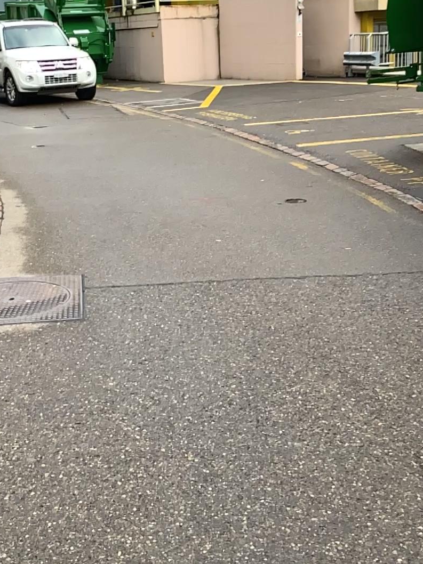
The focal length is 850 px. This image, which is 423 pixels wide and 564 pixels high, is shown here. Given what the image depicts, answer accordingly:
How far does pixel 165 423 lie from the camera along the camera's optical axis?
3402 millimetres

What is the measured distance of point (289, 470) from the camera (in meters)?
3.06

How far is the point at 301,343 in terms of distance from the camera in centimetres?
418

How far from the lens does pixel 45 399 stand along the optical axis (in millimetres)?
3601

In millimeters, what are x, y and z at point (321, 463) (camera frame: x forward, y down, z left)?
(3112, 651, -395)

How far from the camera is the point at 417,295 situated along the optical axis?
4.85 metres

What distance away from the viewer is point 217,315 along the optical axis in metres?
4.51

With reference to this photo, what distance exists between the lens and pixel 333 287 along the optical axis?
4.92 metres

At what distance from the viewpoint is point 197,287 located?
491 cm

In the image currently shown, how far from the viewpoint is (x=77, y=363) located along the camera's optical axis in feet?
13.0
